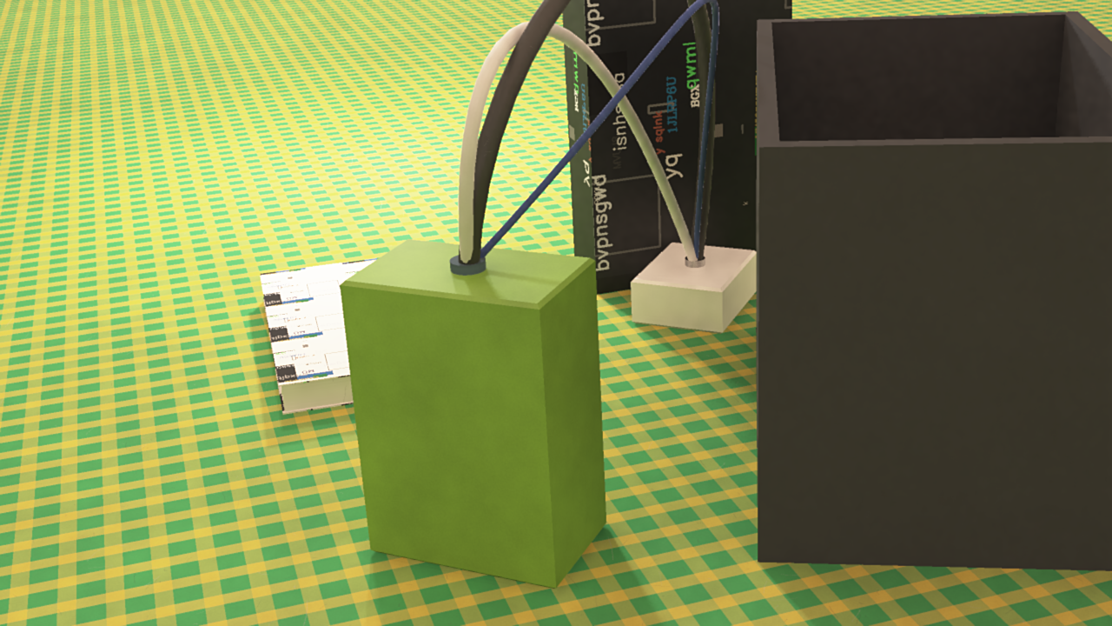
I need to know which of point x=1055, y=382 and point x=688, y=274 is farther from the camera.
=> Between point x=1055, y=382 and point x=688, y=274, the more distant from the lens is point x=688, y=274.
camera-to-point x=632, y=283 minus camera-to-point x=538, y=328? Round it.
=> How much farther point x=632, y=283 is than point x=538, y=328 from the camera: 0.36 m.
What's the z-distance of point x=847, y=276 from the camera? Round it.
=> From where the picture was taken, point x=847, y=276 is about 0.66 m away.
